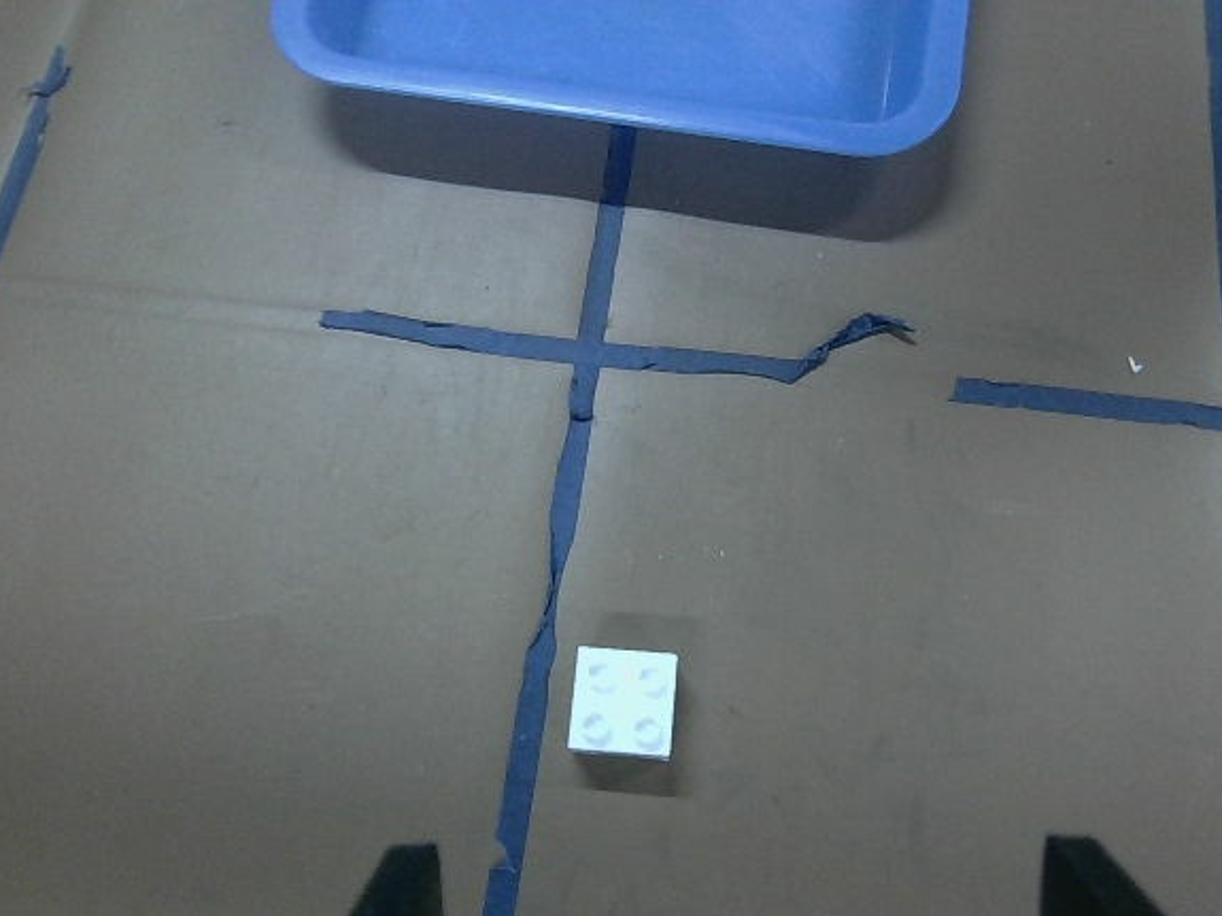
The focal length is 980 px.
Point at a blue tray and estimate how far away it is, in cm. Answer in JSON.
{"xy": [832, 75], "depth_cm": 40.3}
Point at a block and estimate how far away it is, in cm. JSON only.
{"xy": [623, 685], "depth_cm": 30.5}
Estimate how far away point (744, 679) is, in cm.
32.8
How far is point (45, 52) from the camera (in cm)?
41.2
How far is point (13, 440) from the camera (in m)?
0.356
